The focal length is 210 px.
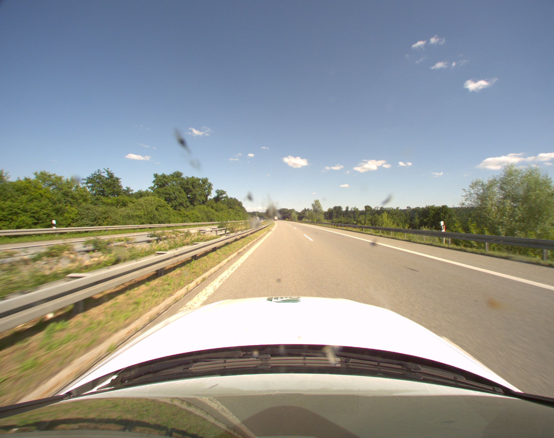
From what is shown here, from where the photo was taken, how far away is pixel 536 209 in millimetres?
11586

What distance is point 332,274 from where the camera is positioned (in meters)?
5.54

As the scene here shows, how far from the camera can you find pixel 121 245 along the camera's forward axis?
4899mm

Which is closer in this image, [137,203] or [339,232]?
[339,232]

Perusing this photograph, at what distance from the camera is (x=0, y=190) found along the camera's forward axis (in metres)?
13.8

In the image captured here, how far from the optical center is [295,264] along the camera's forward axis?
686cm

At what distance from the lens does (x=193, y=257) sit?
23.2 feet

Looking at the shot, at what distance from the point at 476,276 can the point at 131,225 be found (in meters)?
30.0

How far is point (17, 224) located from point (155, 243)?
16.6 metres

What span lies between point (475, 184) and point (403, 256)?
1208cm

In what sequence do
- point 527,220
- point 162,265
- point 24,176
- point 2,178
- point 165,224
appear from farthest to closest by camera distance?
1. point 165,224
2. point 24,176
3. point 2,178
4. point 527,220
5. point 162,265

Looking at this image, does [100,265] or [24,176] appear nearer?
[100,265]

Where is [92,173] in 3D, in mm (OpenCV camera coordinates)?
(-34151, -7915, 37603)

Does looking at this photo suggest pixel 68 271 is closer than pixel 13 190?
Yes

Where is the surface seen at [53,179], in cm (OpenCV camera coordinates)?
(-1888, -316, 1719)

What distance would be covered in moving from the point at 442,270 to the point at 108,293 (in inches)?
309

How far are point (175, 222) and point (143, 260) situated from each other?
34.4 meters

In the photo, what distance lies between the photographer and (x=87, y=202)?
20442 millimetres

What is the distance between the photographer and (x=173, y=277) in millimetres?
4685

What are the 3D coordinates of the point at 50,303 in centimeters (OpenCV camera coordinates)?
(-260, 95, 234)

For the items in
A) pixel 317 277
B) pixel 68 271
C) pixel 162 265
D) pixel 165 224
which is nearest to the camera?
pixel 68 271

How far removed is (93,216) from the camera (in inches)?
779

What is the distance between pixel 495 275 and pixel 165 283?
310 inches
